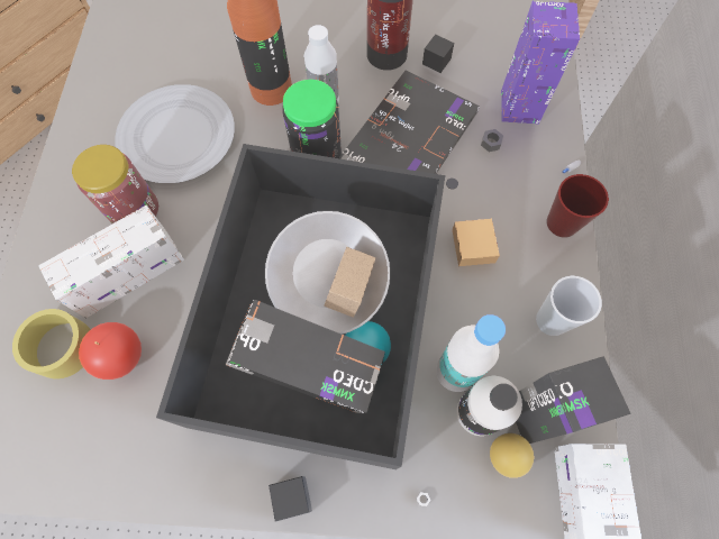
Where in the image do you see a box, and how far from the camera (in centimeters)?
[111, 263], 76.4 centimeters

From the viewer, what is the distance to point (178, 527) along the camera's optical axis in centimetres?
154.2

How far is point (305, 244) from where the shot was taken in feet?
2.506

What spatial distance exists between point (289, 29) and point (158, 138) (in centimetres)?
33.0

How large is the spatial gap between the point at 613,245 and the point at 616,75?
1.160 m

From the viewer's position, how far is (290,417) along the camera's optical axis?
768 mm

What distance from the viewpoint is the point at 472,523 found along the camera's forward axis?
718 mm

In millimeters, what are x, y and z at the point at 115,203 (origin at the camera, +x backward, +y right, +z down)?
(-795, -358, -96)

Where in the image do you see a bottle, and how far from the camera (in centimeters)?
(321, 58), 85.9 centimeters

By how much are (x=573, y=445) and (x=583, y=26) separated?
5.598 feet

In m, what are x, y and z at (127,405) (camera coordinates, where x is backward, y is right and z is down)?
(-0.778, -0.332, 0.196)

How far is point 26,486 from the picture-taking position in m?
0.739

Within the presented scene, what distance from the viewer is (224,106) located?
37.64 inches

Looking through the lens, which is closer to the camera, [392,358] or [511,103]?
[392,358]

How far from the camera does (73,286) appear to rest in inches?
29.57

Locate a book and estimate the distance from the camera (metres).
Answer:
(412, 127), 0.935 metres

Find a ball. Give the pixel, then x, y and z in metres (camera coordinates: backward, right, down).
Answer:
(511, 455), at (-0.697, 0.195, 0.239)

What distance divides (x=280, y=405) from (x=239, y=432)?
13.0 centimetres

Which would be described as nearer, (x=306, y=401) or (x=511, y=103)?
(x=306, y=401)

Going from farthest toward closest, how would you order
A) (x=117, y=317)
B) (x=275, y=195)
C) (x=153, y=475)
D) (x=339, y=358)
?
(x=275, y=195) > (x=117, y=317) > (x=153, y=475) > (x=339, y=358)

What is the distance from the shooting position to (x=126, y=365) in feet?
2.462
